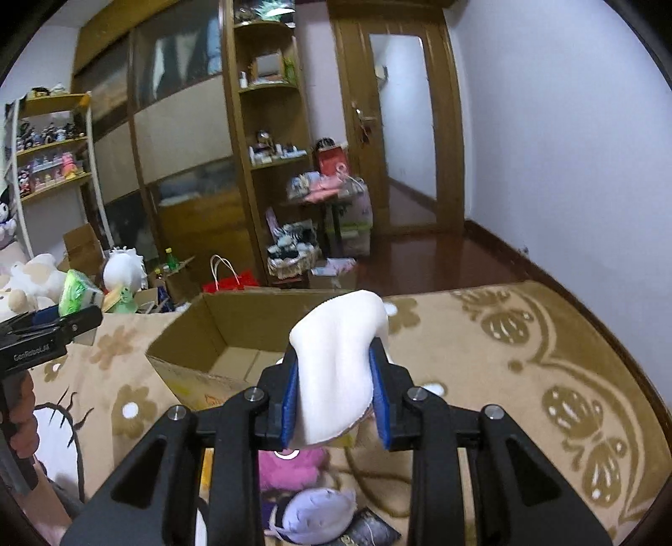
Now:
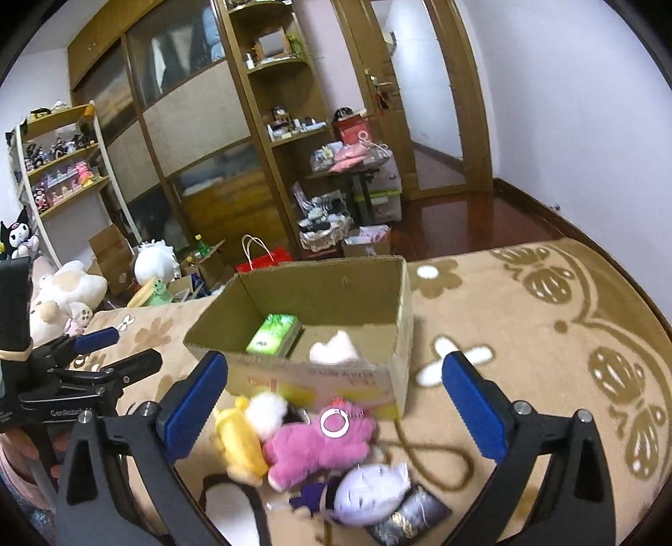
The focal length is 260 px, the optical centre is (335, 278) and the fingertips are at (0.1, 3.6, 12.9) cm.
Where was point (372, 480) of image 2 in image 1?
[320, 501]
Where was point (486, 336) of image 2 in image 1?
[439, 373]
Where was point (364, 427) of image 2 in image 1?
[314, 453]
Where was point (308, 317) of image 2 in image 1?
[267, 343]
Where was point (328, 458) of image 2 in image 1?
[279, 479]
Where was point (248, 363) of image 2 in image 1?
[206, 381]
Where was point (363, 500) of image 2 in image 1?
[311, 519]
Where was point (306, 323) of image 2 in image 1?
[266, 349]
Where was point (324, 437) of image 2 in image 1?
[276, 459]
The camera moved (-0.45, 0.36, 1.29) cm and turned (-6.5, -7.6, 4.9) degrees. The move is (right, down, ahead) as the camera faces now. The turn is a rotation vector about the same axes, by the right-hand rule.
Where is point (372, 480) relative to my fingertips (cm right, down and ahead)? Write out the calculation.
In image 1: (320, 501)
Lens distortion: too large to triangulate
Estimated depth ≈ 14.2 cm
Right of the camera ≈ 2.6 cm
Down from the camera ≈ 14.3 cm
From the fingertips = (right, down, depth) − fingertips = (2.6, 14.3, 14.2) − (0.1, 3.6, 12.9) = (2.5, 10.7, 1.3) cm
Between the fingers? no
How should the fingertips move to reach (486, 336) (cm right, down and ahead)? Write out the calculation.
In image 1: (439, 373)
Lens distortion: too large to triangulate
Estimated depth ≈ 27.4 cm
Right of the camera ≈ 18.6 cm
Down from the camera ≈ 7.0 cm
From the fingertips = (right, down, depth) − fingertips = (18.6, 7.0, 27.4) − (0.1, 3.6, 12.9) = (18.5, 3.4, 14.5) cm
Between the fingers? no
